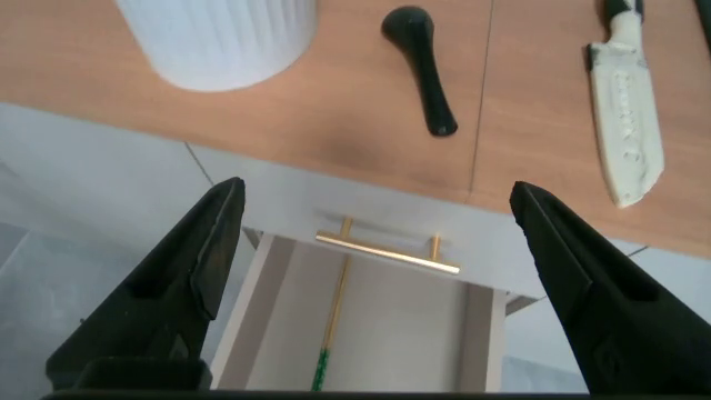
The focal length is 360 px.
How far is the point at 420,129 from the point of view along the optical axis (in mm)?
283

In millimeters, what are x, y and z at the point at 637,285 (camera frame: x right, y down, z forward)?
(65, 20, 82)

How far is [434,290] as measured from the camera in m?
0.65

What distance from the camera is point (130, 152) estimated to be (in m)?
0.34

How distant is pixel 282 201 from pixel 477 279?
259 millimetres

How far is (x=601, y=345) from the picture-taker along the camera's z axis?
0.268ft

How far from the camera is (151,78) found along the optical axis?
11.93 inches

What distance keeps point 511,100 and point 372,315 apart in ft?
1.49

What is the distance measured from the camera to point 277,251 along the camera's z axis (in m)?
0.58

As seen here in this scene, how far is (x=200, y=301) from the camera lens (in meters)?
0.09

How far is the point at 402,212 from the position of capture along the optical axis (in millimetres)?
321

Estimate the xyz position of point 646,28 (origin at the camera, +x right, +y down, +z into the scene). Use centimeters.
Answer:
(28.0, -16.4, 34.5)

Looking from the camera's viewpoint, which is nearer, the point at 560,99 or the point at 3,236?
the point at 560,99

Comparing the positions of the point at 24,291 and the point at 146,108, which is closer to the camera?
the point at 146,108

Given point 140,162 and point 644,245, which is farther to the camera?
point 140,162

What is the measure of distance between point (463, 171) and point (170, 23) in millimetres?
224

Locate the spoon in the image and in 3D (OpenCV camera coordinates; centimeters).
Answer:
[422,67], at (5.6, -10.9, 29.9)

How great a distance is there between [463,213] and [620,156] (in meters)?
0.12
